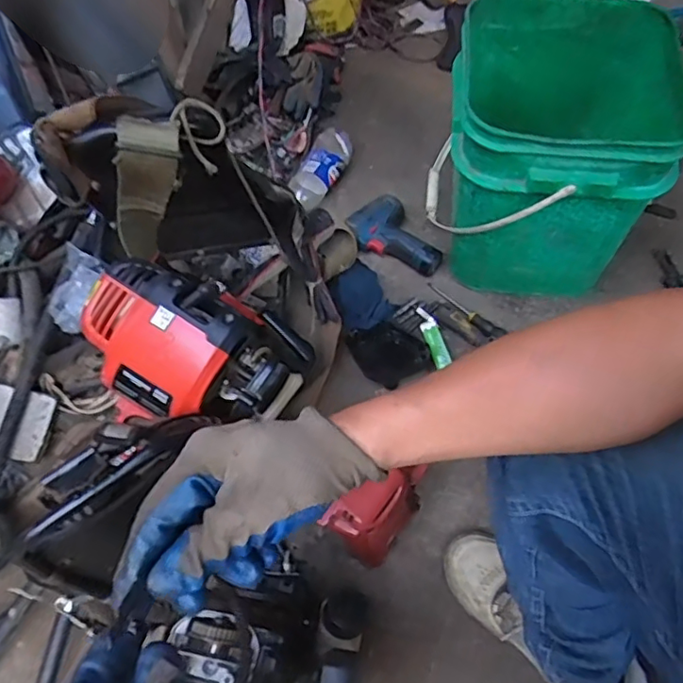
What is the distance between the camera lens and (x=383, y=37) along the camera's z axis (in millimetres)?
1410

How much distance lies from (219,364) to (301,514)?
33.8 centimetres

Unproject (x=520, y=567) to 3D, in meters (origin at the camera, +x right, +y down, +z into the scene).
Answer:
(0.175, 0.221, 0.525)

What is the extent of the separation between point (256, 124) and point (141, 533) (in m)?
1.026

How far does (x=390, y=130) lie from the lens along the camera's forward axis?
4.077 ft

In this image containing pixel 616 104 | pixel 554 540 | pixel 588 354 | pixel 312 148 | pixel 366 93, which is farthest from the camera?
pixel 366 93

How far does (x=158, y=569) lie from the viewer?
0.294 meters

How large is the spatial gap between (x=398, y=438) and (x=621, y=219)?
649mm

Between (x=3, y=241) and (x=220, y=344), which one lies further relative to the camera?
(x=3, y=241)

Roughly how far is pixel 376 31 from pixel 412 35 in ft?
0.300

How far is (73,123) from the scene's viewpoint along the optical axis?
0.520m

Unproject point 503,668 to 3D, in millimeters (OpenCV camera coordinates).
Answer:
(205, 415, 675)

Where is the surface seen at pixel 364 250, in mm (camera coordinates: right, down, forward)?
(45, -161, 1034)

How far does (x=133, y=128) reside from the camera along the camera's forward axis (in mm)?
512

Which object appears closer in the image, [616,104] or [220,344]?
[220,344]

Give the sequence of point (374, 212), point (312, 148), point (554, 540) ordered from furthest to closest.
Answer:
point (312, 148), point (374, 212), point (554, 540)

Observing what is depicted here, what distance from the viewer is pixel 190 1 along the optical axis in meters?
1.090

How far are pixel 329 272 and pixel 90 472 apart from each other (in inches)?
21.39

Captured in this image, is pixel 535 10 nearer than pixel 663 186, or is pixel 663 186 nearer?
pixel 663 186

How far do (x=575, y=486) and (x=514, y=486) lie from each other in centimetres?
4.5

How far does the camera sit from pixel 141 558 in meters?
0.300

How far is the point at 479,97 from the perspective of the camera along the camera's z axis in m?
0.908

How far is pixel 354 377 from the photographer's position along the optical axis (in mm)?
900
